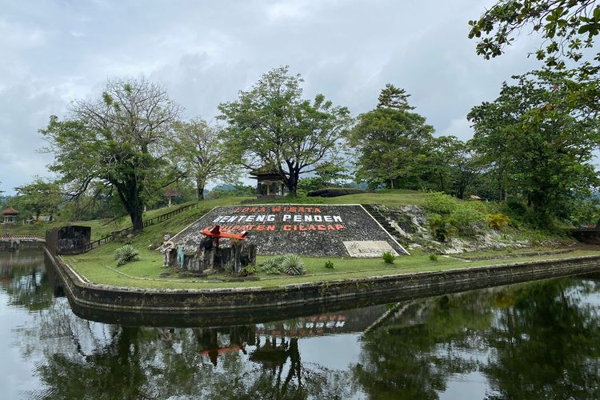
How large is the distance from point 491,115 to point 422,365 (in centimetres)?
3708

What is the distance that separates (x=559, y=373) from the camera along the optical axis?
9188 mm

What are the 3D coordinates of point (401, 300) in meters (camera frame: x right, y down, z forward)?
(5.05, 5.01, 18.12)

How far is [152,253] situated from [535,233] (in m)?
36.0

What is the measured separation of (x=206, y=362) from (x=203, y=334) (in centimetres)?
253

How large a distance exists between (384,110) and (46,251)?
46600 millimetres

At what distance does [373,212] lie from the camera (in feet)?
106

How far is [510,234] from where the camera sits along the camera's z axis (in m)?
34.8

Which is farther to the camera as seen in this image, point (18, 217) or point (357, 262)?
point (18, 217)

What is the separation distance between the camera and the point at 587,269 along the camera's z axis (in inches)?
1085

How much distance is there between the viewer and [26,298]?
19500 millimetres

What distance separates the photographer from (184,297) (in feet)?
51.1

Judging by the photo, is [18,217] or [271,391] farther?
[18,217]

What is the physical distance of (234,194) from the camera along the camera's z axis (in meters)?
61.5

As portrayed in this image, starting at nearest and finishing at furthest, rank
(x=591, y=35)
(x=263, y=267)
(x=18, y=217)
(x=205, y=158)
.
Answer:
(x=591, y=35), (x=263, y=267), (x=205, y=158), (x=18, y=217)

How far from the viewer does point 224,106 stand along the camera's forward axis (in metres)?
38.0

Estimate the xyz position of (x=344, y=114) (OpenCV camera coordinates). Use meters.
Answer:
(4.63, -8.89, 37.84)

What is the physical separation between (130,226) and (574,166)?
46.6 metres

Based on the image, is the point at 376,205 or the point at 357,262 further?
the point at 376,205

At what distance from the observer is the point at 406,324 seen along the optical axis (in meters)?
14.0

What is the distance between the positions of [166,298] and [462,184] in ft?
163

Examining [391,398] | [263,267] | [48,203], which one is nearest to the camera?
[391,398]

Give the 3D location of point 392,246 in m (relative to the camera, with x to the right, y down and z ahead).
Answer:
(7.03, 3.56, 27.59)
